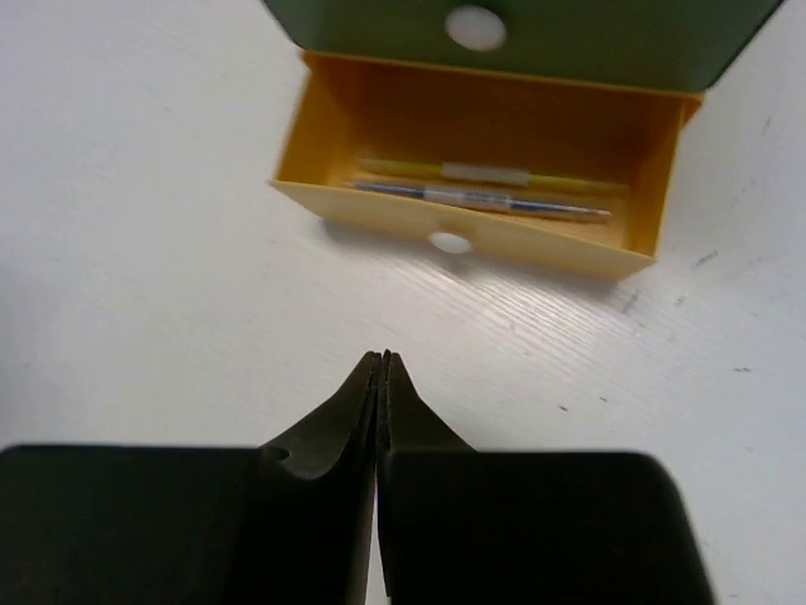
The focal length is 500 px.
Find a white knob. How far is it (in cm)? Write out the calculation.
Pixel: (455, 245)
Edge pixels: (430, 236), (470, 250)
Size in the image = √((470 - 430)² + (250 - 236)²) = 42 px
Real size ≈ 2.2 cm
Depth = focal length × real size / size in the image = 500 × 2.2 / 42 = 26.2 cm
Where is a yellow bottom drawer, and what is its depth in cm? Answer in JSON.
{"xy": [362, 107], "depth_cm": 30.7}
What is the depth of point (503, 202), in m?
0.28
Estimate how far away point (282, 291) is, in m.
0.31
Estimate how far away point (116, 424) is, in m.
0.33
